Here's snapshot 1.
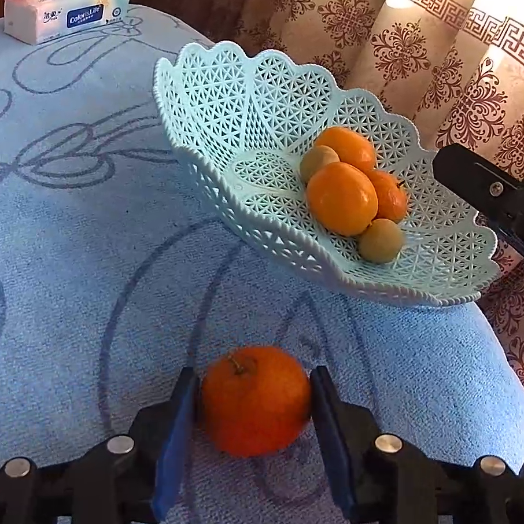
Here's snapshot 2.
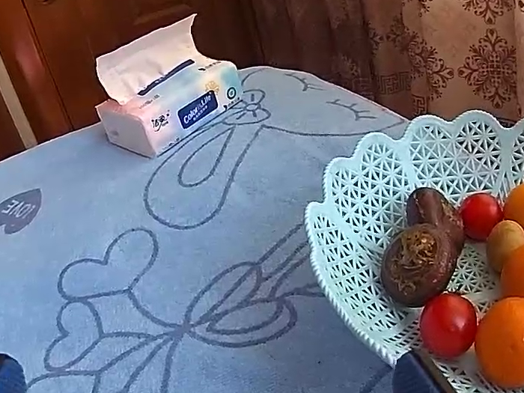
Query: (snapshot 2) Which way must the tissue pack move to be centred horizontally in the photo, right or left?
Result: right
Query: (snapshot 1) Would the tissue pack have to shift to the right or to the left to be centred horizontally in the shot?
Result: right
